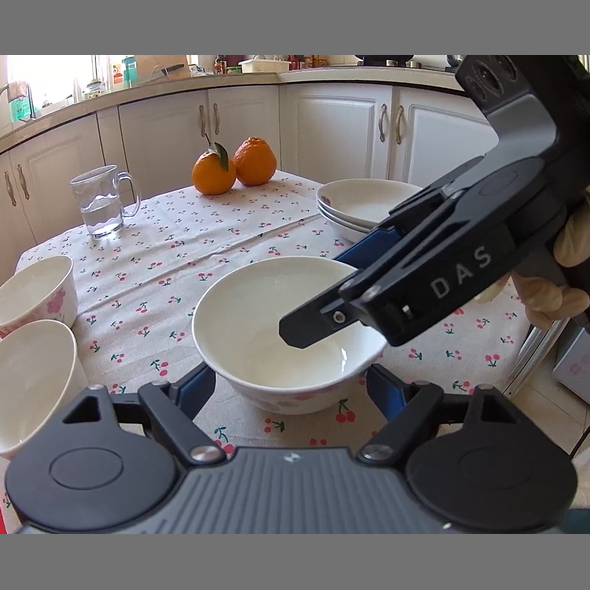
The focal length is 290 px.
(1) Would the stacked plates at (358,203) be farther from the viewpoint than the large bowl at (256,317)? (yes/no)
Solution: Yes
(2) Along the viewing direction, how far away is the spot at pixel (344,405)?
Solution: Roughly 17.1 cm
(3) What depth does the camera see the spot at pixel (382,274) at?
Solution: Roughly 9.4 cm
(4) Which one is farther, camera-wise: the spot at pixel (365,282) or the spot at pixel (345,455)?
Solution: The spot at pixel (365,282)
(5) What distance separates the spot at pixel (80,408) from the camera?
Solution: Roughly 7.0 cm
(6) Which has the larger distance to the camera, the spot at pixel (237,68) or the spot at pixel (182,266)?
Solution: The spot at pixel (237,68)
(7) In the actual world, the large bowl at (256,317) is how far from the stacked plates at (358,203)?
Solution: Roughly 27.3 cm
